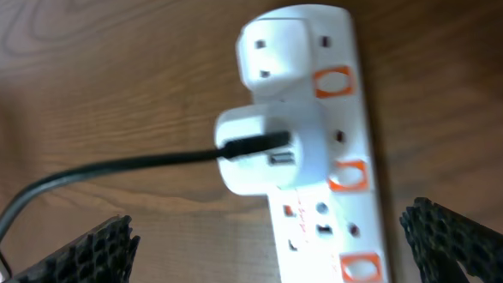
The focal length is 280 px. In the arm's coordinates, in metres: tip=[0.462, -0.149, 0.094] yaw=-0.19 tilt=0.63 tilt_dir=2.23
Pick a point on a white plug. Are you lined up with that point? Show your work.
White plug: pixel (293, 165)
Spot straight below the gripper: (322, 187)
Error right in the image ≈ -0.004 m
Error up in the image ≈ 0.017 m
Image right, in the arm's axes = (cos(yaw), sin(yaw)) = (cos(-0.19), sin(-0.19)) = (0.982, -0.189)
Image up, in the arm's axes = (-sin(yaw), cos(yaw)) = (0.189, 0.982)
Move = error right × image right + error up × image up = -0.004 × (0.982, -0.189) + 0.017 × (0.189, 0.982) = (-0.001, 0.017) m
Goal = tip + move = (0.462, -0.149) + (-0.001, 0.017) = (0.461, -0.132) m
Distance to move = √((-0.001)² + 0.017²) = 0.017 m
Lined up (within 0.02 m)? 0.017 < 0.02, so yes
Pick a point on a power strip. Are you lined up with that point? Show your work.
Power strip: pixel (296, 45)
Spot straight below the gripper: (322, 187)
Error right in the image ≈ -0.014 m
Error up in the image ≈ 0.083 m
Image right, in the arm's axes = (cos(yaw), sin(yaw)) = (cos(-0.19), sin(-0.19)) = (0.982, -0.189)
Image up, in the arm's axes = (-sin(yaw), cos(yaw)) = (0.189, 0.982)
Move = error right × image right + error up × image up = -0.014 × (0.982, -0.189) + 0.083 × (0.189, 0.982) = (0.002, 0.084) m
Goal = tip + move = (0.462, -0.149) + (0.002, 0.084) = (0.464, -0.065) m
Distance to move = √(0.002² + 0.084²) = 0.084 m
Lined up (within 0.02 m)? 0.084 ≥ 0.02, so no
